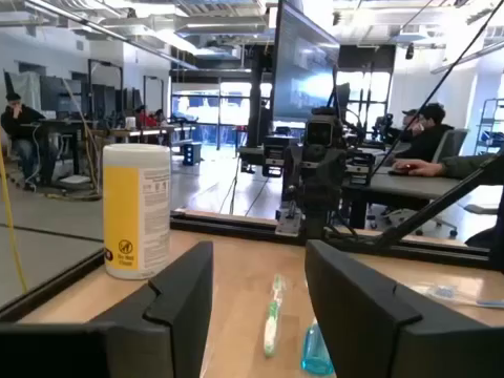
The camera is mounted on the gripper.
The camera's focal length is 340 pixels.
1. From the fingertips, how far forward (along the gripper axis) is the plastic-wrapped toothbrush at x=271, y=331, in mm? Roughly is fine.
About 240mm, forward only.
2. how far up or down should you move the gripper, in its own frame, to line up on the plastic-wrapped toothbrush at x=271, y=331, in mm? Roughly is fine.
Approximately 250mm down.
3. is the plastic-wrapped toothbrush at x=271, y=331 left of the jaws
(yes/no)
no
